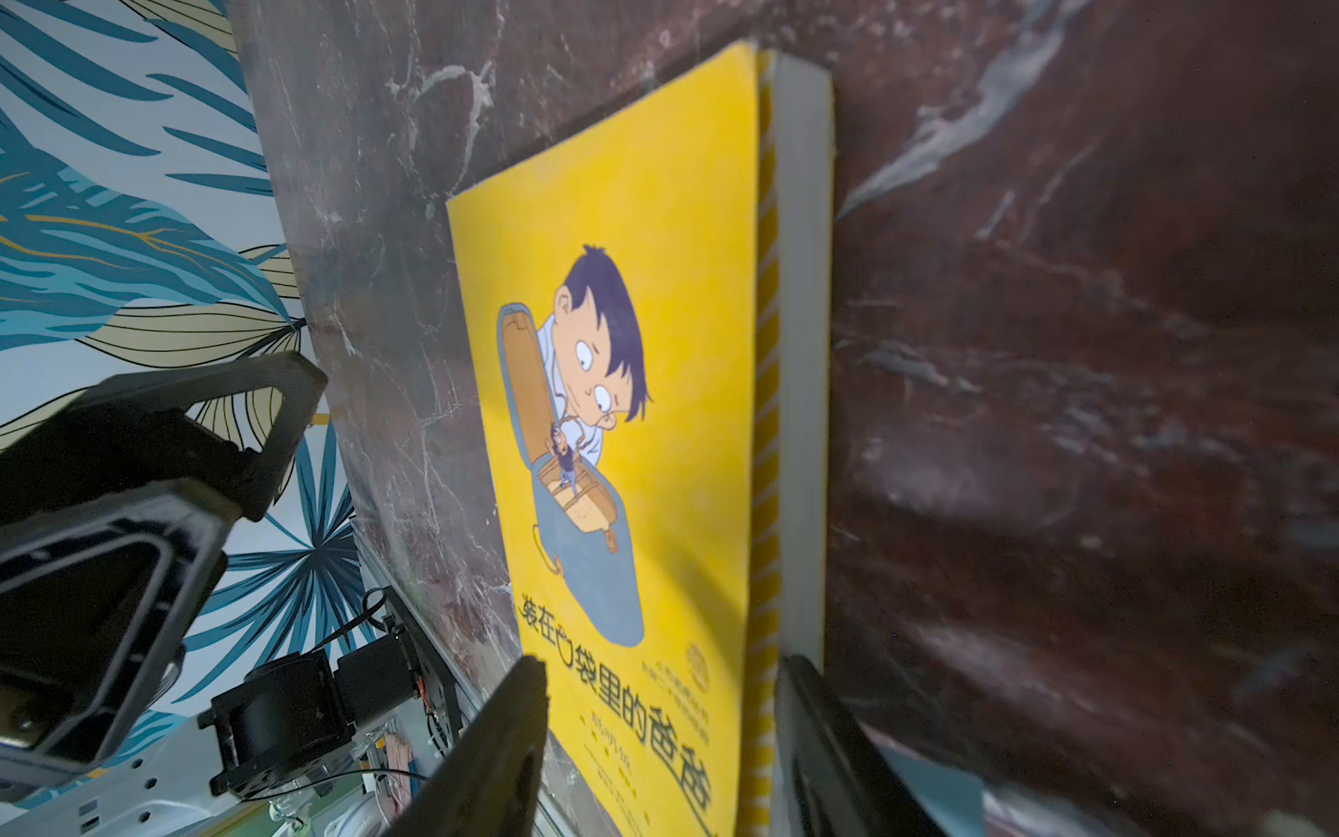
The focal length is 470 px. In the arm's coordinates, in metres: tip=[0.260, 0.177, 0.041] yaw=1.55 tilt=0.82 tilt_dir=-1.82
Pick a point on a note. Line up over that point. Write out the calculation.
Note: at (934, 787)
Spot straight below the gripper: (700, 647)
Error right in the picture ≈ 0.042 m
Error up in the picture ≈ -0.020 m
Picture right, in the arm's axes = (cos(yaw), sin(yaw)) = (cos(1.55), sin(1.55)) = (0.021, 1.000)
Picture up, in the arm's axes = (-sin(yaw), cos(yaw)) = (-1.000, 0.021)
Move = error right × picture right + error up × picture up = 0.042 × (0.021, 1.000) + (-0.020) × (-1.000, 0.021) = (0.021, 0.042) m
Goal = tip + move = (0.260, 0.177) + (0.021, 0.042) = (0.281, 0.219) m
Distance to move = √(0.021² + 0.042²) = 0.047 m
Already lined up (within 0.02 m)? 0.047 ≥ 0.02, so no
